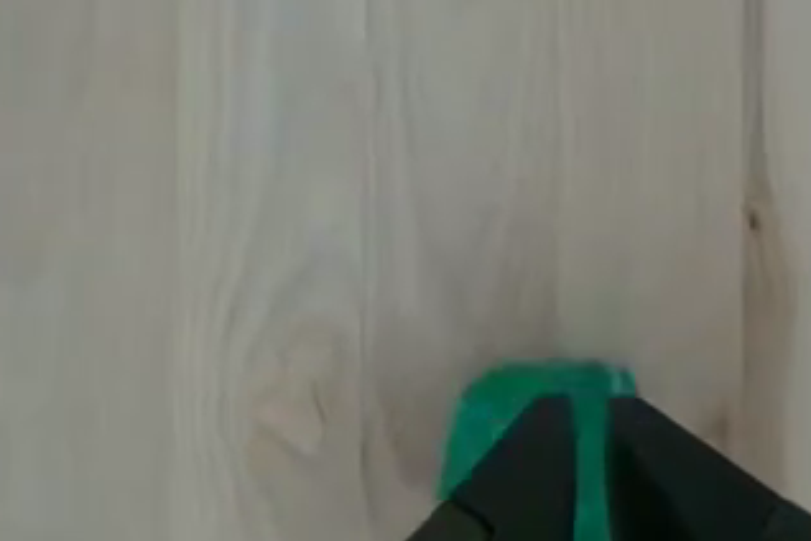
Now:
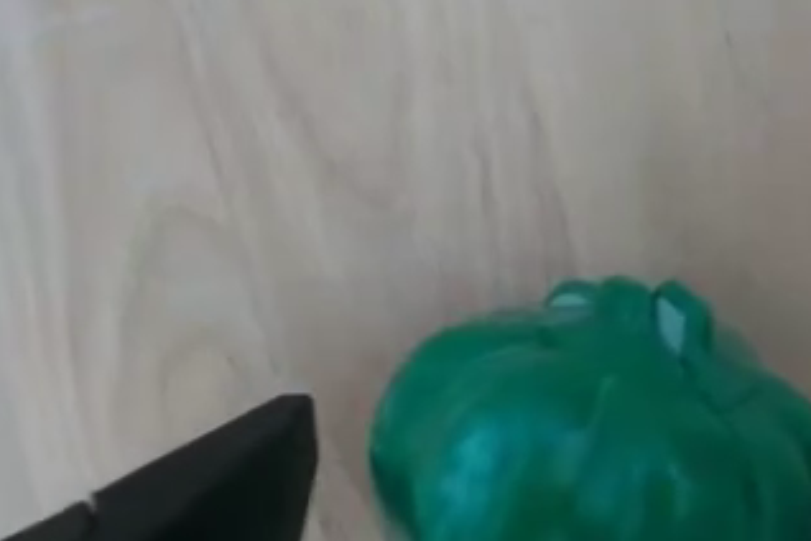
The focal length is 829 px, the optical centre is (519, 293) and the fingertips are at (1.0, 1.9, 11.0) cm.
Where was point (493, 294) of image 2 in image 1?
[506, 346]
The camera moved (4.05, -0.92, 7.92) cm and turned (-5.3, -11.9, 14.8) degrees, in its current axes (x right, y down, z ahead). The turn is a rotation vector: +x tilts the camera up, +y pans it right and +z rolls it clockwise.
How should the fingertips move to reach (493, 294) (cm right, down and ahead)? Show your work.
In image 1: (506, 346)
Lens distortion: small
With the camera's turn undone = (506, 346) rotated by (5.3, 11.9, -14.8) degrees = (683, 249)
Parallax in x = 683 − 493 = 190 px
Pixels from centre = 683 − 519 = 164 px
Depth = (focal length × move right − pixels from centre × move ahead) ÷ parallax = (829 × 4.05 − 164 × 7.92) ÷ 190 = (3357.45 − 1298.88) ÷ 190 = 2058.57 ÷ 190 = 10.8 cm
Right of the camera = (x − centre x) × depth ÷ focal length = (493 − 519) × 10.8 ÷ 829 = -0.3 cm
Down from the camera = (y − centre y) × depth ÷ focal length = (294 − 293) × 10.8 ÷ 829 = 0.0 cm
Offset = (right, down, depth) − fingertips = (-0.3, 0.0, 10.8) − (1.0, 1.9, 11.0) = (-1.3, -1.9, -0.2) cm
Between the fingers? no
